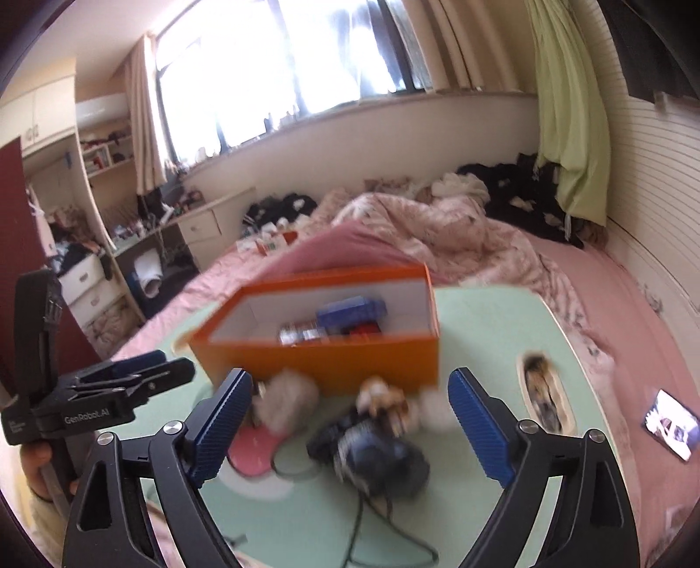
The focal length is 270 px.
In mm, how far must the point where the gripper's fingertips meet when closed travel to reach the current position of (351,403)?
112

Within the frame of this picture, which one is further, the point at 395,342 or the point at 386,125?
the point at 386,125

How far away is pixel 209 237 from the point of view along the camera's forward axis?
1446mm

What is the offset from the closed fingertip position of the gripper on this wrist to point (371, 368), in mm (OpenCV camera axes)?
(16, 20, 79)

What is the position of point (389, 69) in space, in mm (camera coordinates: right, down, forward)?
(213, -1260, 1083)

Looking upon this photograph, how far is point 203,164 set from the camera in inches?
64.15

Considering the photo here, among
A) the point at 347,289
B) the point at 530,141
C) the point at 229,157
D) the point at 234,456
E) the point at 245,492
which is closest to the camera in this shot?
the point at 245,492

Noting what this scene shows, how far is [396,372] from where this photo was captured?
0.678 feet

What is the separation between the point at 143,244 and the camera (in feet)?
5.25

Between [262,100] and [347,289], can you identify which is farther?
[262,100]

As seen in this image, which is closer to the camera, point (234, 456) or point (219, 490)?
point (219, 490)

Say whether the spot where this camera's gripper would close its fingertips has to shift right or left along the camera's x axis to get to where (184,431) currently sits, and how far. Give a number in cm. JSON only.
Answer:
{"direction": "left", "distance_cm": 5.1}

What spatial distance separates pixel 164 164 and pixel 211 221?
0.97m

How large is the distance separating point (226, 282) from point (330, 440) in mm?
1066

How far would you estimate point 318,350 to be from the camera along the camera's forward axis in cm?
20.4

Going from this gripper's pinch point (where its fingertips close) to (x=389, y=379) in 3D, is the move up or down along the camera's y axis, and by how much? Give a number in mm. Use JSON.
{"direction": "down", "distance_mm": 30}

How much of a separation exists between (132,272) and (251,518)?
2.09m

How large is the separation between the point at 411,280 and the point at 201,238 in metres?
1.58

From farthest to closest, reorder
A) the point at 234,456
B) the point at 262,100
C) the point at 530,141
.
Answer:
1. the point at 262,100
2. the point at 530,141
3. the point at 234,456

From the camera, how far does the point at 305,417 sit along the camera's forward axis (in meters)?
0.21

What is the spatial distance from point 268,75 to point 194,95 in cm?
71.5

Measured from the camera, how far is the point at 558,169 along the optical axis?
2.445 ft

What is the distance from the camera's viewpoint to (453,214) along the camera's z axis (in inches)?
26.60

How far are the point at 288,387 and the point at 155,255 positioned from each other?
2.07 m

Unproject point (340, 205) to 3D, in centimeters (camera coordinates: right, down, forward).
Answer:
(-4.9, -45.5, 128.3)

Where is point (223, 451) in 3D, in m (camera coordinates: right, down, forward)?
(-0.042, 0.050, 0.071)

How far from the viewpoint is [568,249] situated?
0.69m
